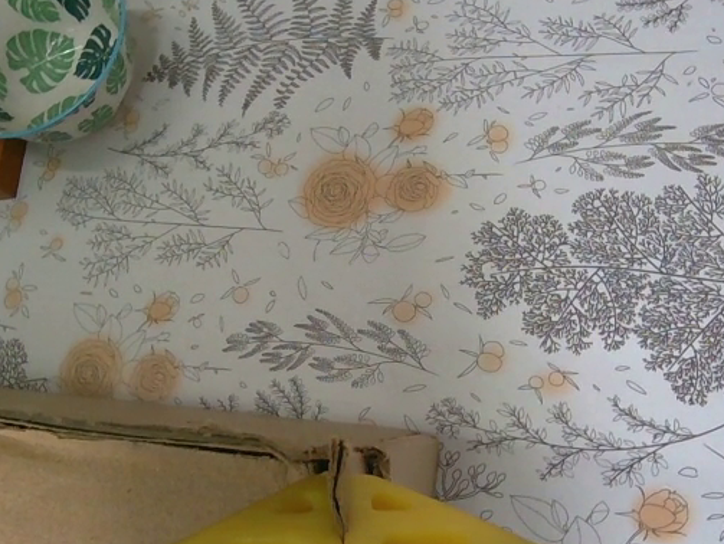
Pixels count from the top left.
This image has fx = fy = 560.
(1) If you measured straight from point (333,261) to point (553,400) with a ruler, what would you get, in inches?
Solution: 5.0 inches
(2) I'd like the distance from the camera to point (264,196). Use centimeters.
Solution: 32.0 centimeters
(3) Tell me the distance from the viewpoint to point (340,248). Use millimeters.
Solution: 300 millimeters
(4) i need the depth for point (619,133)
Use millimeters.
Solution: 290 millimeters
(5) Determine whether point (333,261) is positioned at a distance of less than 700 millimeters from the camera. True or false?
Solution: true
